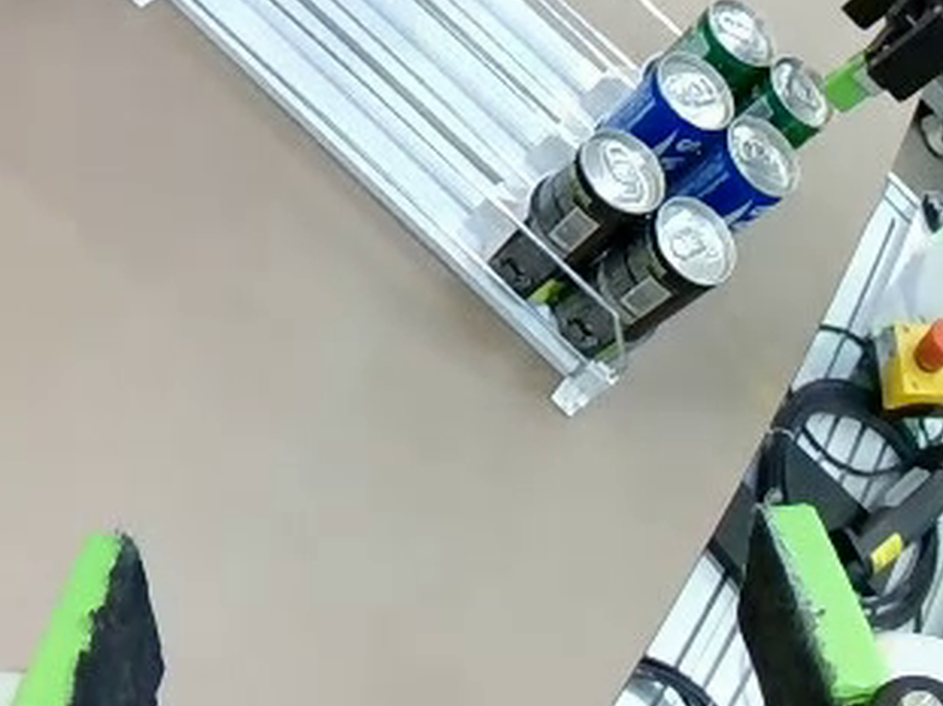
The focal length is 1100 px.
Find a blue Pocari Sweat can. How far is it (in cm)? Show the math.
Position in the image: (674, 113)
Edges: (640, 81), (720, 146)
Apparent span = √((720 − 640)² + (146 − 81)²) = 103 px
Actual span ≈ 5.9 cm
Distance = focal length × actual span ÷ apparent span = 1100 × 5.9 ÷ 103 = 63.0 cm
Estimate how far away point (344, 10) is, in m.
0.710
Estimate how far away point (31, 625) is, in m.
0.478
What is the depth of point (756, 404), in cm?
69.7
